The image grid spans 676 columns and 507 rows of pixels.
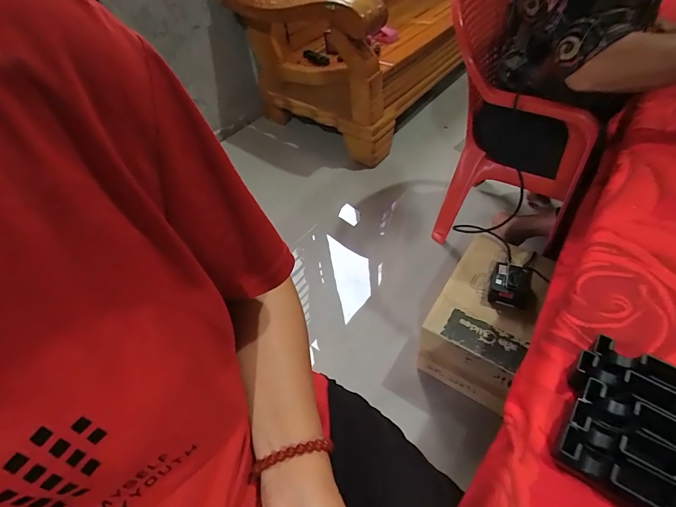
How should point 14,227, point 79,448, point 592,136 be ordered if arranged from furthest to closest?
point 592,136 → point 79,448 → point 14,227

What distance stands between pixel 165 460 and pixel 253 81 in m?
1.526

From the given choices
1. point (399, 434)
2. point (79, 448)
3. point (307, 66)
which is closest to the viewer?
point (79, 448)

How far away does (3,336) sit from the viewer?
0.484 feet

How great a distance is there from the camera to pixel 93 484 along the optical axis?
18.8cm

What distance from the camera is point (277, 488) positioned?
0.268 m

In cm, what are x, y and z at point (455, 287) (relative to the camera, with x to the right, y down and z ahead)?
(27.2, 7.8, 82.0)

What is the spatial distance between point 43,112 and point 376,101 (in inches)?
45.61

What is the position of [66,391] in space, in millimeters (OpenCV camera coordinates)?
(-130, 66, 170)

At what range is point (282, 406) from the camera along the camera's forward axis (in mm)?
300

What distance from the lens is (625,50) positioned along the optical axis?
0.555 m

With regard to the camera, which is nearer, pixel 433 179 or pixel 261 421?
pixel 261 421

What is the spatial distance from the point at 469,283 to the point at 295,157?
105.8cm

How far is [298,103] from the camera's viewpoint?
1.454m

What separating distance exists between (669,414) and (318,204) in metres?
1.512

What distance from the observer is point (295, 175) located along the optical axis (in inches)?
64.62

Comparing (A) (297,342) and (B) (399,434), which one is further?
(B) (399,434)

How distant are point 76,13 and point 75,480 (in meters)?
0.222

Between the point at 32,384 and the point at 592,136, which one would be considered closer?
the point at 32,384

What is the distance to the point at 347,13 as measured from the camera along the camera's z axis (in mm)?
992

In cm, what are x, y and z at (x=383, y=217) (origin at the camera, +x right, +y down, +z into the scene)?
(20.1, -16.2, 157.1)

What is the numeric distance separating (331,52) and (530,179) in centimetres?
84.8

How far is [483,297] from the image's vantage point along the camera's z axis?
0.792 m
